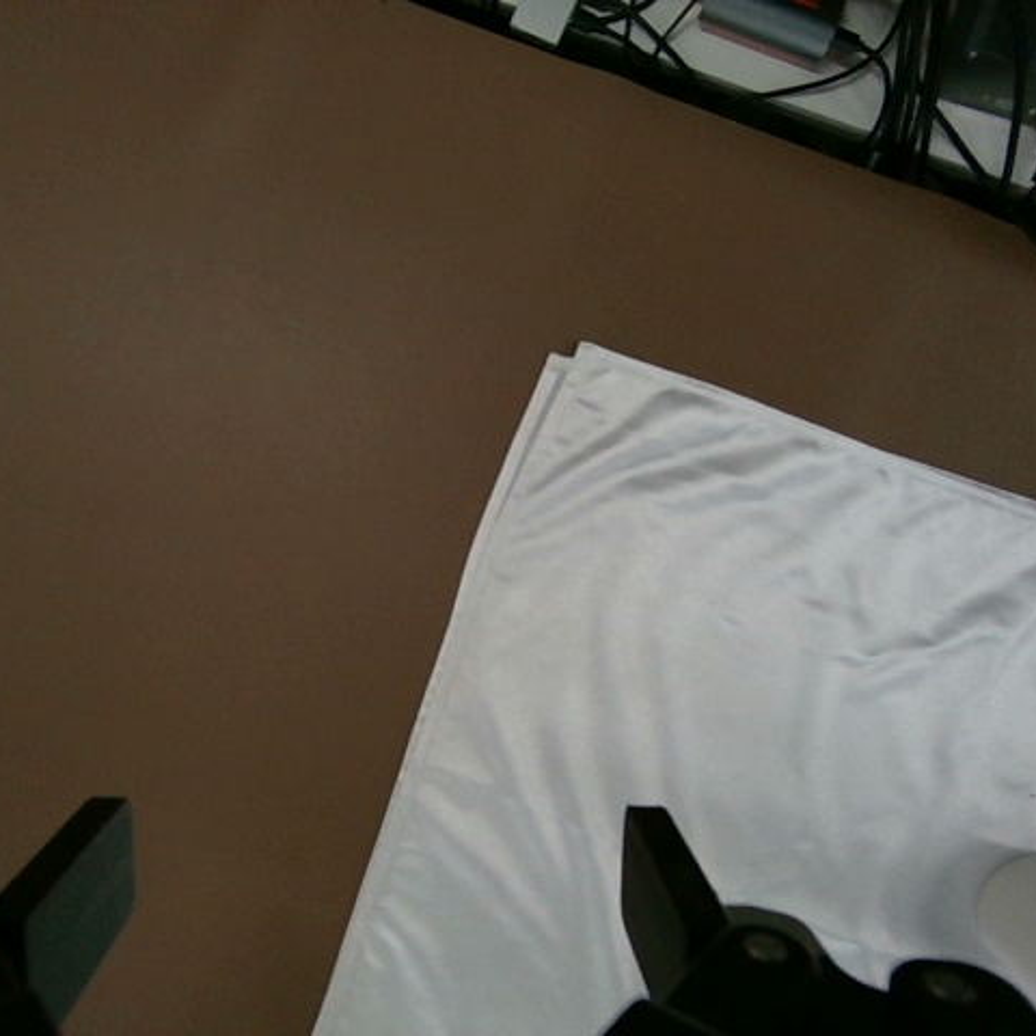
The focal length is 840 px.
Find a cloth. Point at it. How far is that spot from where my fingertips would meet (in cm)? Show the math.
Where the fingertips would meet: at (379, 843), depth ≈ 16.4 cm
Cloth: at (810, 642), depth ≈ 61.3 cm
Forward = object depth - fingertip depth = 61.3 - 16.4 = 44.9 cm
Right of the fingertips ≈ 28.9 cm
Down from the fingertips ≈ 2.2 cm
Distance = √(forward² + right² + down²) = √(44.9² + 28.9² + 2.2²) = 53.4 cm
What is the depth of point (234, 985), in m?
0.651
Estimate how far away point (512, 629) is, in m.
0.628
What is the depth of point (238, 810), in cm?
64.7
